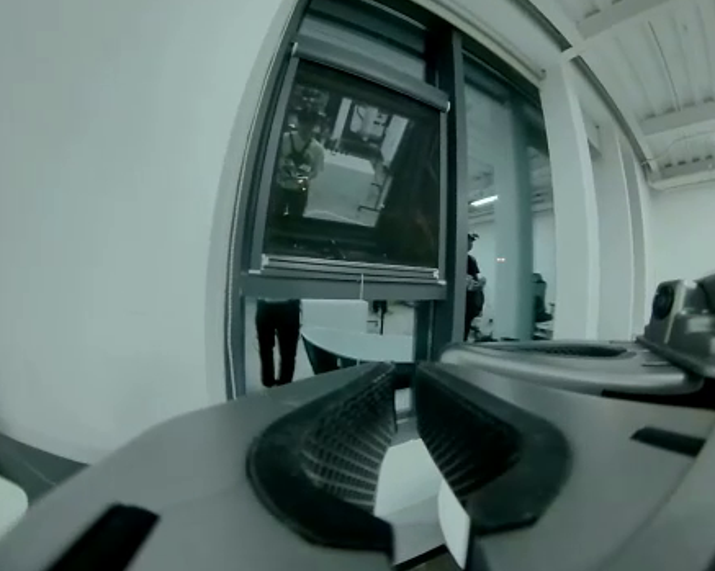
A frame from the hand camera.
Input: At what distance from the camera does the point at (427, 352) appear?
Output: approx. 36.5 inches
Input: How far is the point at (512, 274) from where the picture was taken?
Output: approx. 48.2 inches
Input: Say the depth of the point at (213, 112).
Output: approx. 13.8 inches
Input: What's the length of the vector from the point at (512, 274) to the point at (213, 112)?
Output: approx. 57.6 inches
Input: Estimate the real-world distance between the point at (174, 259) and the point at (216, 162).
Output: approx. 6.8 inches
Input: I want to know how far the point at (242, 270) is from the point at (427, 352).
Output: approx. 27.6 inches
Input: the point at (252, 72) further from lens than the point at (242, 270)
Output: no
